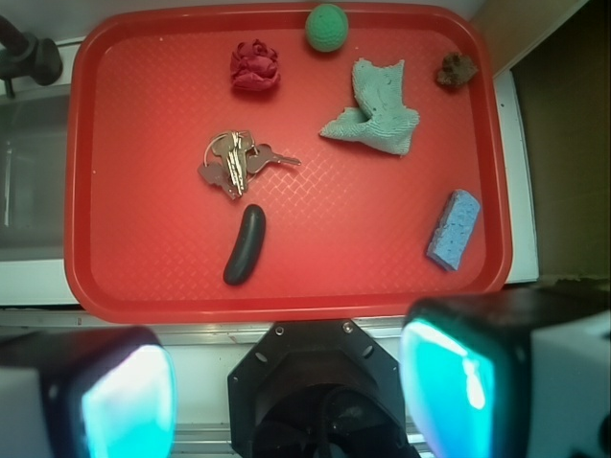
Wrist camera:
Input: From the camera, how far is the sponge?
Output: Approx. 28.3 cm
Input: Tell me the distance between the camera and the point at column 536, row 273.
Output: Approx. 30.9 cm
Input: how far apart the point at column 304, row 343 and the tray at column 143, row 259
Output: Approx. 16.0 cm
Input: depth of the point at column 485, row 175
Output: Approx. 30.5 cm
